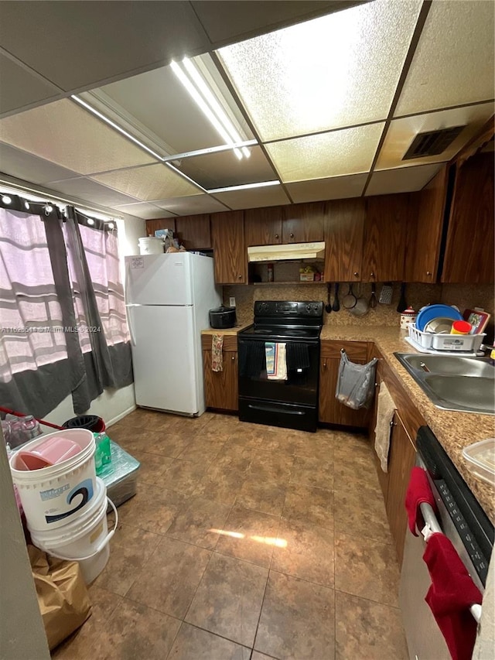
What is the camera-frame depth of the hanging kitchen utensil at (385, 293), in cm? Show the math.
Edge pixels: (388, 283), (384, 305)
Real size parallel to the image plane ≈ 22.2 cm
Apparent size = sqrt((388 - 384)^2 + (305 - 283)^2) = 22 px
Focal length ≈ 260 px
Distance = focal length * real size / apparent size = 260 * 22.2 / 22 = 262.4 cm
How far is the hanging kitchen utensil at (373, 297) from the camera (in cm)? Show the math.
Edge pixels: (373, 282), (373, 308)
Real size parallel to the image plane ≈ 27.1 cm
Apparent size = 308 - 282 = 26 px
Distance = focal length * real size / apparent size = 260 * 27.1 / 26 = 271.0 cm
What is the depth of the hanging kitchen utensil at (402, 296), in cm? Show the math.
Edge pixels: (405, 283), (400, 313)
Real size parallel to the image plane ≈ 31.0 cm
Apparent size = sqrt((405 - 400)^2 + (313 - 283)^2) = 30 px
Distance = focal length * real size / apparent size = 260 * 31.0 / 30 = 268.7 cm
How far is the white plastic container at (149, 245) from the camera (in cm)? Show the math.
Edge pixels: (137, 245), (164, 245)
Real size parallel to the image plane ≈ 27.6 cm
Apparent size = 164 - 137 = 27 px
Distance = focal length * real size / apparent size = 260 * 27.6 / 27 = 265.8 cm
